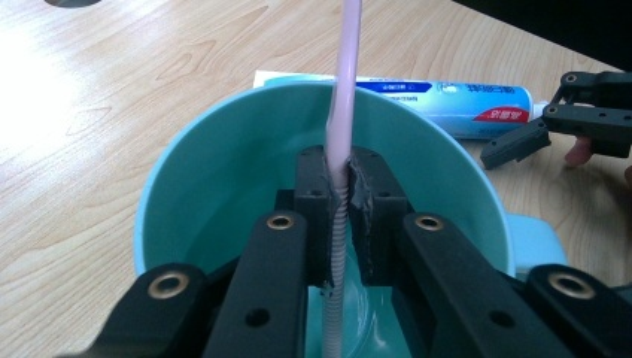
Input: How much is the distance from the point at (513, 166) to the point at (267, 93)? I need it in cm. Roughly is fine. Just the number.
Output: 20
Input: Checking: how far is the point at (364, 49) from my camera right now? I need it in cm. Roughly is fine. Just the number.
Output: 28
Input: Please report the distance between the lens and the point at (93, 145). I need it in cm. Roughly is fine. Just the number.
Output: 19
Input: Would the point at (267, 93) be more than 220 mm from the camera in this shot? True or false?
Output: false
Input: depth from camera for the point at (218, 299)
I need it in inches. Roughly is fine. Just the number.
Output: 3
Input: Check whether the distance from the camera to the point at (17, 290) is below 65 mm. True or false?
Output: false
